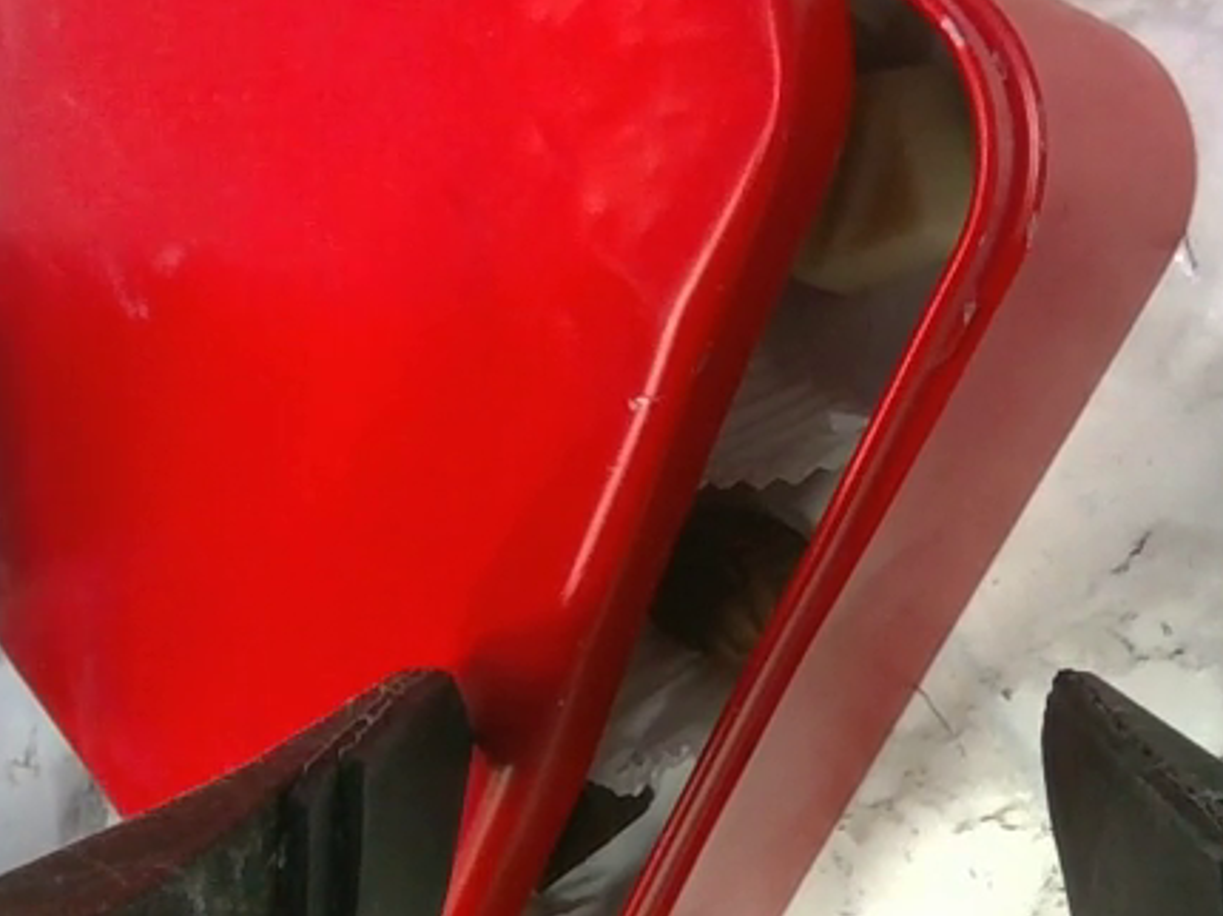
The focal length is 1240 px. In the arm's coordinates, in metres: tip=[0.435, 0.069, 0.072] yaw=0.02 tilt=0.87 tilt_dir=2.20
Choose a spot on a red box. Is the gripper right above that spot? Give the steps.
Red box: pixel (382, 120)
Where the gripper would land: (756, 696)
Offset right in the image ≈ -0.040 m
Offset up in the image ≈ 0.069 m
Image right, in the arm's axes = (cos(yaw), sin(yaw)) = (cos(0.02), sin(0.02)) = (1.000, 0.020)
Image up, in the arm's axes = (-sin(yaw), cos(yaw)) = (-0.020, 1.000)
Move = offset right × image right + offset up × image up = -0.040 × (1.000, 0.020) + 0.069 × (-0.020, 1.000) = (-0.041, 0.068) m
New position = tip + move = (0.435, 0.069) + (-0.041, 0.068) = (0.394, 0.137) m
Distance to move = √((-0.041)² + 0.068²) = 0.079 m
Lined up (within 0.02 m)? 0.079 ≥ 0.02, so no
